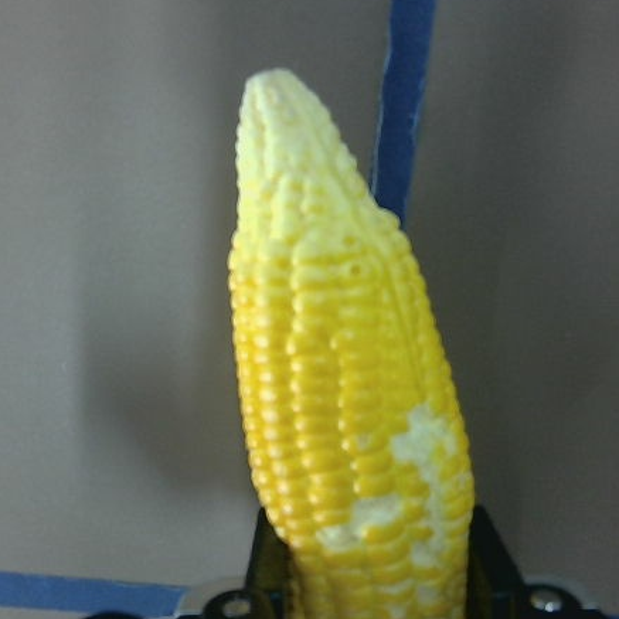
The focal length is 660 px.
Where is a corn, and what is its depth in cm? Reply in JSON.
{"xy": [354, 435], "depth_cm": 12.3}
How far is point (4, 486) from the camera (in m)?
0.17
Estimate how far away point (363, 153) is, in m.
0.16
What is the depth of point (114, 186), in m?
0.15
